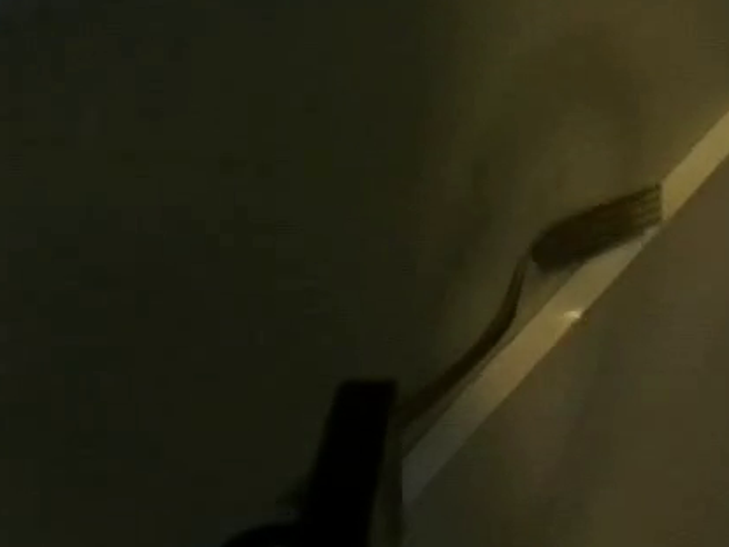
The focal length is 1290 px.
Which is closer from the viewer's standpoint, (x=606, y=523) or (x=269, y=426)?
(x=269, y=426)

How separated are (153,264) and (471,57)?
0.353 ft

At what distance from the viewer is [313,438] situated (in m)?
0.368

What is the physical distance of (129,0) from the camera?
0.826 feet

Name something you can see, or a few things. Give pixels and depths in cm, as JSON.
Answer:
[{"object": "board", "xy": [721, 146], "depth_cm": 48.1}]

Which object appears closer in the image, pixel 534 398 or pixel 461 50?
pixel 461 50

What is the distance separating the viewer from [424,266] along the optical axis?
1.222 feet

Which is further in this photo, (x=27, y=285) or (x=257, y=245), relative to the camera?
(x=257, y=245)

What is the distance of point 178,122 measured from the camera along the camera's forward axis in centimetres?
27.6

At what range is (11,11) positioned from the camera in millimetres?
234

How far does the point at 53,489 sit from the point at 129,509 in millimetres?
27

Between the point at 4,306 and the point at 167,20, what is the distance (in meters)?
0.065

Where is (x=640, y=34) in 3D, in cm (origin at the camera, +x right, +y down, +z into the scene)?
(8.9, -7.7, 40.8)

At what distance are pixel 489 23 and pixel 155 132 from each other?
0.111 meters

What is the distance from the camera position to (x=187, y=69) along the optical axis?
0.889ft

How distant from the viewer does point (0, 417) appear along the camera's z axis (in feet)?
0.906

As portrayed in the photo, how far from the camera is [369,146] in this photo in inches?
12.92

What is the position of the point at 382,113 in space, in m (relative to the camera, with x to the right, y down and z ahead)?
(0.005, -0.040, 0.325)
